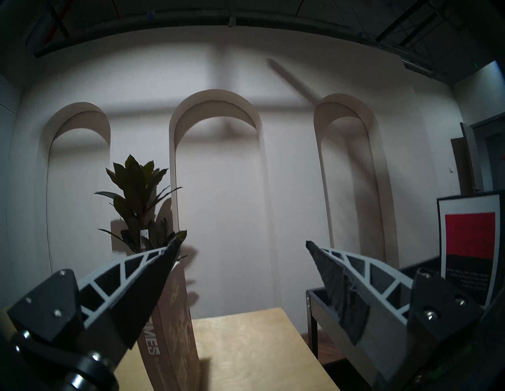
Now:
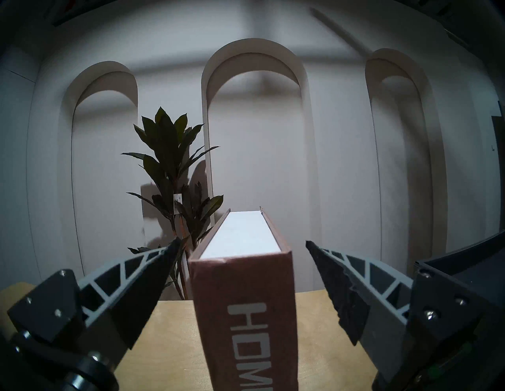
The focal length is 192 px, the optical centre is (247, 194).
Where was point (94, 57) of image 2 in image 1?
[72, 97]
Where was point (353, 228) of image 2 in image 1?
[306, 256]
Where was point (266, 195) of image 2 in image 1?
[228, 228]
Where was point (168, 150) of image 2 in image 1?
[136, 191]
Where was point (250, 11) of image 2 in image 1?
[214, 63]
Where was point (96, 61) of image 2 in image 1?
[73, 100]
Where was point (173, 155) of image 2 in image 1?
[140, 196]
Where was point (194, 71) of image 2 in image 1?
[163, 117]
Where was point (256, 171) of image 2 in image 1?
[219, 206]
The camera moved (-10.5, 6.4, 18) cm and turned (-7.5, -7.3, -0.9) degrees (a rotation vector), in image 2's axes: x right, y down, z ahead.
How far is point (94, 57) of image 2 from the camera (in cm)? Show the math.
In image 1: (72, 97)
Lens distortion: too large to triangulate
Depth by eye ≈ 129.7 cm
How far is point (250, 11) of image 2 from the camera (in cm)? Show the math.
In image 1: (214, 63)
Lens distortion: too large to triangulate
Depth by eye ≈ 132.8 cm
